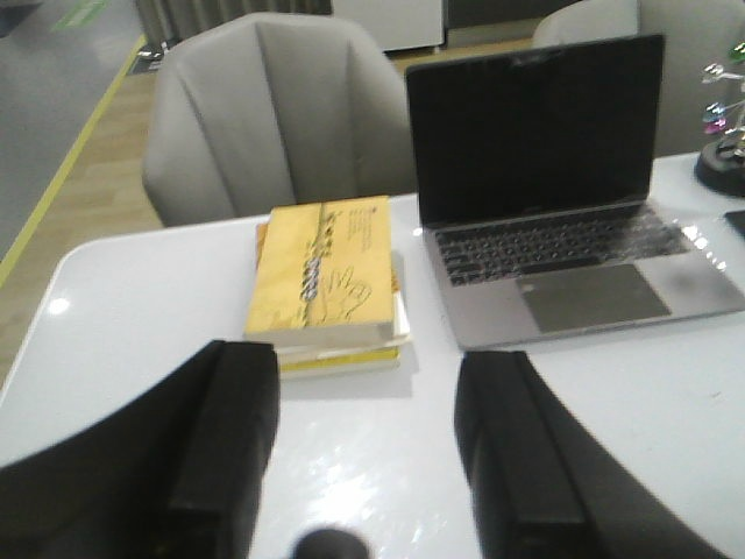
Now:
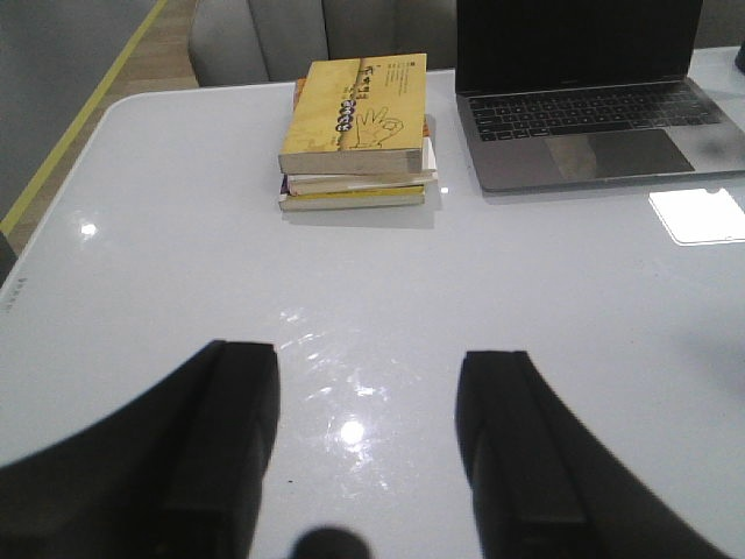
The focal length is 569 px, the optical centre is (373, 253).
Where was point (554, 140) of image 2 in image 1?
[526, 281]
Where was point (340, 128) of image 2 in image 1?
[305, 296]
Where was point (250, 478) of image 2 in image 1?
on the gripper
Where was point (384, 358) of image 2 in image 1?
out of view
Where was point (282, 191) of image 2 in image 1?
hidden
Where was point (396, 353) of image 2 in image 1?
out of view
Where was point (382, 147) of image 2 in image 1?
[351, 320]
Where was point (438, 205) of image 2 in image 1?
[414, 367]
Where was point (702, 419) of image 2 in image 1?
out of view
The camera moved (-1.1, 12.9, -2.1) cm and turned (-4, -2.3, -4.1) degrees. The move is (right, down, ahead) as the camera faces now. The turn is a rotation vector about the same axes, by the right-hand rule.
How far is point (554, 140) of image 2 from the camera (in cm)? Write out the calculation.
Same point in image 1: (526, 281)
Lens distortion: small
With the camera's turn undone = (526, 281) rotated by (4, 2.3, 4.1) degrees = (549, 253)
Parallax in y = 253 - 140 = 113 px
Pixels from centre = 253 - 253 = 0 px
Depth = (focal length * move down - pixels from centre * move ahead) / parallax = (569 * 12.9 - 0 * (-2.1)) / 113 = (7340.1 - 0) / 113 = 7340.1 / 113 = 65.0 cm
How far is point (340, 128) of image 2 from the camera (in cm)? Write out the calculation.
Same point in image 1: (305, 296)
Lens distortion: small
With the camera's turn undone = (305, 296) rotated by (4, 2.3, 4.1) degrees = (327, 252)
Parallax in y = 252 - 128 = 124 px
Pixels from centre = 252 - 253 = -1 px
Depth = (focal length * move down - pixels from centre * move ahead) / parallax = (569 * 12.9 - (-1) * (-2.1)) / 124 = (7340.1 - 2.1) / 124 = 7338 / 124 = 59.2 cm
